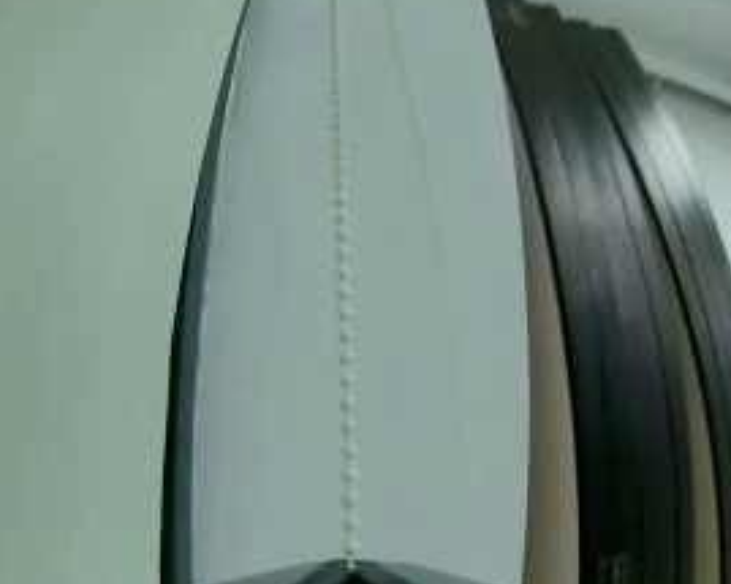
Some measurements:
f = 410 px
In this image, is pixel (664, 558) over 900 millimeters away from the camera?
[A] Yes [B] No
B
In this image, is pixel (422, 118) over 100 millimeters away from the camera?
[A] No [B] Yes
B
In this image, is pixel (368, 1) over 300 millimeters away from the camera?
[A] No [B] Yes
B
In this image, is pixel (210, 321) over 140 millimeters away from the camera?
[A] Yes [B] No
A
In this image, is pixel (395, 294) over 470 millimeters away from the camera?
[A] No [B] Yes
A
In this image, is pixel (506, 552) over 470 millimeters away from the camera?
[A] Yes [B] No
B
